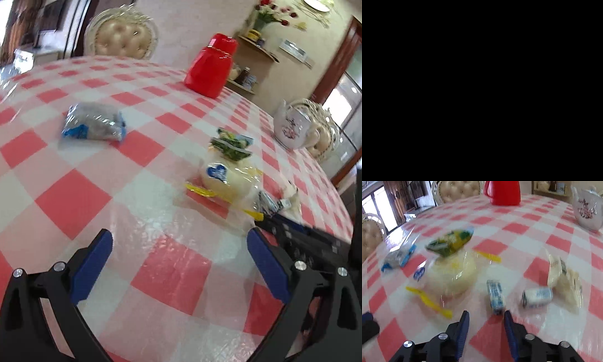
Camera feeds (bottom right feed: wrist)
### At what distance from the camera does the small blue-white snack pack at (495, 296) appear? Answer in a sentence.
That's 12.5 cm.

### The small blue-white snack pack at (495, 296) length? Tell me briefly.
About 4.0 cm.

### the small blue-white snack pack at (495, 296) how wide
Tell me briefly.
1.4 cm wide.

